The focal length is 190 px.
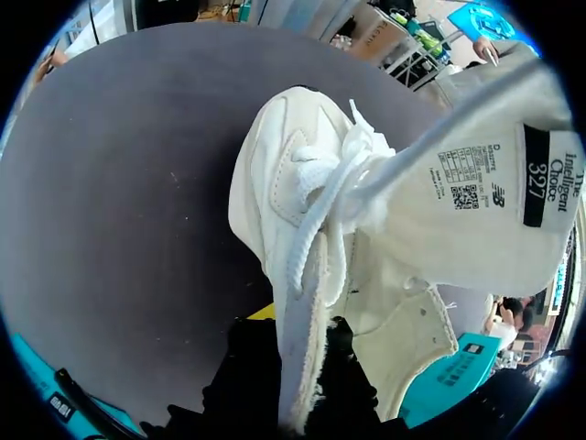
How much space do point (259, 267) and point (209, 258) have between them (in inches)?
1.82

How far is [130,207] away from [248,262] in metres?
0.13

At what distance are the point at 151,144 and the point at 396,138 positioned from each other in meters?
0.34

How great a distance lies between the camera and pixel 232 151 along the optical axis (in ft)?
0.57

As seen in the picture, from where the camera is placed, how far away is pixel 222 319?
153 mm

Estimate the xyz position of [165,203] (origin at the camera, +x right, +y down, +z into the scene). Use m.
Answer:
(-0.114, -0.020, 0.149)

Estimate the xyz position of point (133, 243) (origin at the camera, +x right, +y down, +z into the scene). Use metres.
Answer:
(-0.145, 0.017, 0.134)

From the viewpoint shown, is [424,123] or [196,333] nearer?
[196,333]

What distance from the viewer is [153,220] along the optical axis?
0.14 meters

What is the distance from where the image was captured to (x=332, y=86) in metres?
0.23

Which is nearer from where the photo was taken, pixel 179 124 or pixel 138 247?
pixel 138 247

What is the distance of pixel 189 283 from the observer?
5.84 inches

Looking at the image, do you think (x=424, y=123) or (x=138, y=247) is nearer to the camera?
(x=138, y=247)

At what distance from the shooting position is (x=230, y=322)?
0.15m

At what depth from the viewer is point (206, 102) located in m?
0.17

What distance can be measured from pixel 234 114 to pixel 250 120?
0.02 meters

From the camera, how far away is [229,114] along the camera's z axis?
17.8 cm
